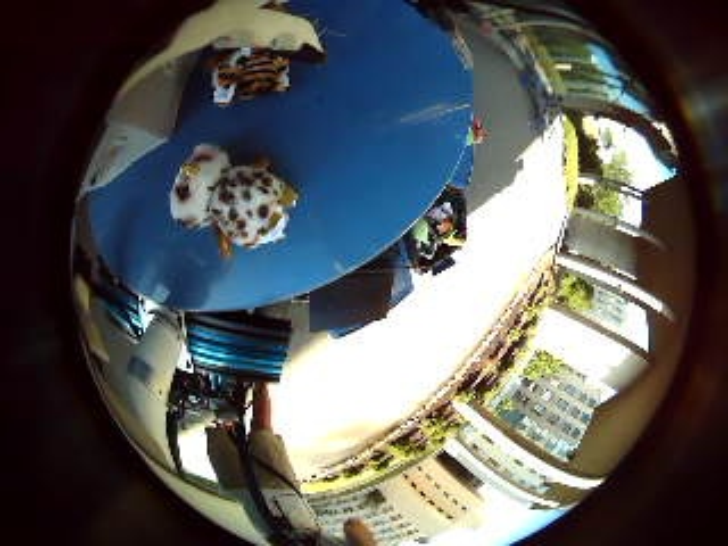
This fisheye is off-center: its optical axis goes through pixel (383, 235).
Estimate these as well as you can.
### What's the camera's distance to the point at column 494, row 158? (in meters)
1.734m

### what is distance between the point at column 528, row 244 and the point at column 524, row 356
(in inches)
140.0in

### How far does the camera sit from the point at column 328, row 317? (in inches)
24.0in

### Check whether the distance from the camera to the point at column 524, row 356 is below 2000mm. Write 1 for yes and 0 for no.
0

